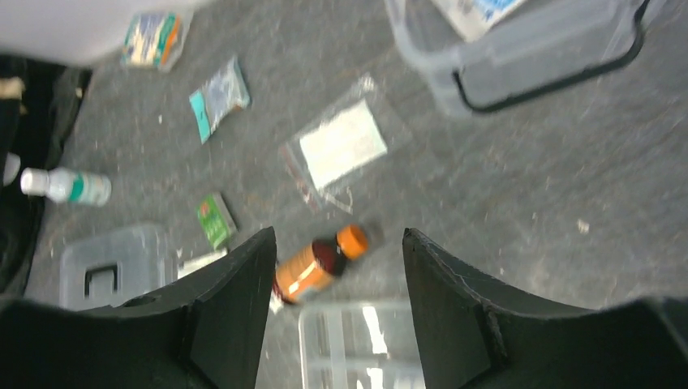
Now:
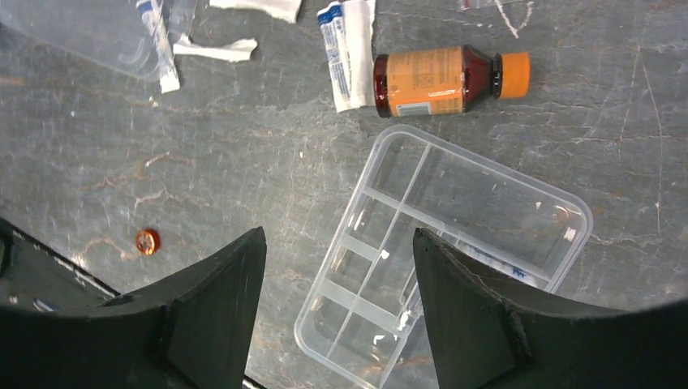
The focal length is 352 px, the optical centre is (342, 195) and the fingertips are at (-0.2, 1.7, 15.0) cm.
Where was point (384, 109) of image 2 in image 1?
[290, 303]
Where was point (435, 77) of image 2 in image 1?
[302, 269]
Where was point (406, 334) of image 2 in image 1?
out of view
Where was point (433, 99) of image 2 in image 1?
[311, 281]
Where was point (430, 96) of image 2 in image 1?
[307, 281]
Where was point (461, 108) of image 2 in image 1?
[331, 277]
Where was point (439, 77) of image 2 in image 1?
[305, 268]
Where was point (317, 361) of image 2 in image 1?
out of view
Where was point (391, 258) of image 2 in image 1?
out of view
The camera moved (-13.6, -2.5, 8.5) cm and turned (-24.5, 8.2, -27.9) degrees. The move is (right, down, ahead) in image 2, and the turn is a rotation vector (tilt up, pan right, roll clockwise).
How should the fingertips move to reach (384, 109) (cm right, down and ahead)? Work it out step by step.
Same point in image 1: (290, 303)
Lens distortion: small
Corrected for the turn = (290, 303) rotated by (24.5, -8.2, 27.9) degrees = (231, 106)
Parallax in x = 231 - 384 = -153 px
Pixels from centre = 231 - 342 = -111 px
Depth = (focal length * move right - pixels from centre * move ahead) / parallax = (352 * (-13.6) - (-111) * 8.5) / (-153) = (-4787.2 - (-943.5)) / (-153) = -3843.7 / (-153) = 25.1 cm
Right of the camera = (x - centre x) * depth / focal length = (384 - 342) * 25.1 / 352 = 3.0 cm
Down from the camera = (y - centre y) * depth / focal length = (109 - 195) * 25.1 / 352 = -6.1 cm
From the fingertips = (right, down, depth) - fingertips = (3.0, -6.1, 25.1) - (-0.2, 1.7, 15.0) = (3.2, -7.8, 10.1) cm
Would the fingertips close on that exact spot? no
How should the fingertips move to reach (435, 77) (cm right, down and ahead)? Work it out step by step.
Same point in image 1: (302, 269)
Lens distortion: small
Corrected for the turn = (302, 269) rotated by (24.5, -8.2, 27.9) degrees = (256, 80)
Parallax in x = 256 - 435 = -179 px
Pixels from centre = 256 - 342 = -86 px
Depth = (focal length * move right - pixels from centre * move ahead) / parallax = (352 * (-13.6) - (-86) * 8.5) / (-179) = (-4787.2 - (-731)) / (-179) = -4056.2 / (-179) = 22.7 cm
Right of the camera = (x - centre x) * depth / focal length = (435 - 342) * 22.7 / 352 = 6.0 cm
Down from the camera = (y - centre y) * depth / focal length = (77 - 195) * 22.7 / 352 = -7.6 cm
From the fingertips = (right, down, depth) - fingertips = (6.0, -7.6, 22.7) - (-0.2, 1.7, 15.0) = (6.2, -9.3, 7.7) cm
Would the fingertips close on that exact spot? no
